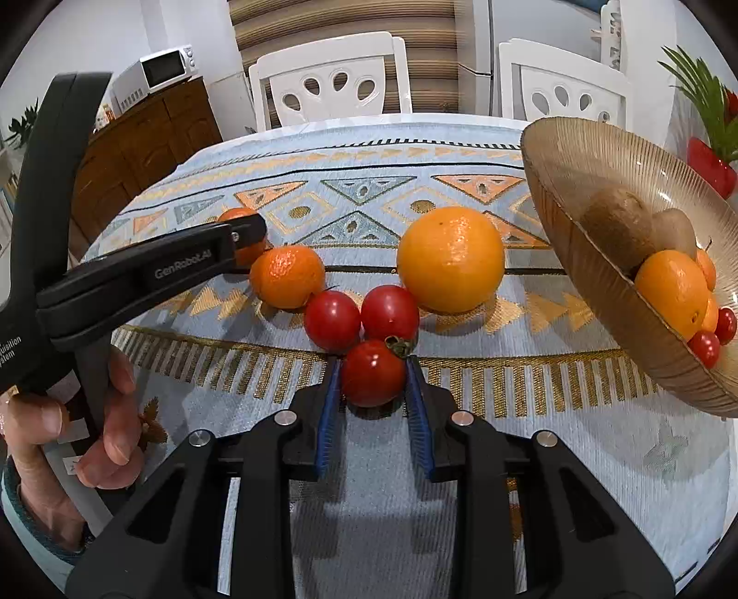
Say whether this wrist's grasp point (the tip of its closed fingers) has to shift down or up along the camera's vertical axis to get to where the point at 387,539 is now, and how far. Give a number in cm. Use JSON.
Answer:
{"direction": "down", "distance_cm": 6.3}

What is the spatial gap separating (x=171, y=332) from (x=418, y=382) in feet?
0.561

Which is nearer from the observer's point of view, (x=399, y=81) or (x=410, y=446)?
(x=410, y=446)

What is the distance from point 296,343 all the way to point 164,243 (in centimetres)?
9.1

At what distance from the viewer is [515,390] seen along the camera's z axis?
118 mm

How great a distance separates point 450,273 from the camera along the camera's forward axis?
0.123 m

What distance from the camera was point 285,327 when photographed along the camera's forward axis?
6.21 inches

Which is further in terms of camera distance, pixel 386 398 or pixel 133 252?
pixel 386 398

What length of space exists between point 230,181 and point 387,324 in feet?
0.919

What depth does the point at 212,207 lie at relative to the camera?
261mm

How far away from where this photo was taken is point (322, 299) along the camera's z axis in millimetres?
138

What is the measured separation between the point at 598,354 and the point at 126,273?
21.3cm

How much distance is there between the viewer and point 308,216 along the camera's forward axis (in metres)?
0.222

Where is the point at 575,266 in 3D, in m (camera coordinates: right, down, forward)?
(0.089, -0.013, 0.099)

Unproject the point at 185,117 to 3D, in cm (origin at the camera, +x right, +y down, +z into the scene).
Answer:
(-104.0, -101.0, 112.2)

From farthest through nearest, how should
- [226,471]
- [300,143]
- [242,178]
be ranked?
[300,143] > [242,178] > [226,471]

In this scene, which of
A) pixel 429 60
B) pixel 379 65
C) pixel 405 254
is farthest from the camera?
pixel 429 60

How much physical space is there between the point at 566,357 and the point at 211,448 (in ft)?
0.523

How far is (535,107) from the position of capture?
16.80 inches

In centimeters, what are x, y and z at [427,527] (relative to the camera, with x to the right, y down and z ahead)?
(2.4, 9.4, 8.6)

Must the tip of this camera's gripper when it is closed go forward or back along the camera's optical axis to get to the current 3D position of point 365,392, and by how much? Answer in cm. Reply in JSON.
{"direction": "back", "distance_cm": 2.0}

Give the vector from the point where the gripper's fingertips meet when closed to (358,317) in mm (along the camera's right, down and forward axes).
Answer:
(-6, -26, 7)

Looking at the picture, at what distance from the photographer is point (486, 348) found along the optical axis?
13.4cm

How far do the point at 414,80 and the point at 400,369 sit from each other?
173.4 cm

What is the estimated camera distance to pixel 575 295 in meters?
0.143

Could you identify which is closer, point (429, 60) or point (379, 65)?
point (379, 65)

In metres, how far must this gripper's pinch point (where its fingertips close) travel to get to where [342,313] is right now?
0.031
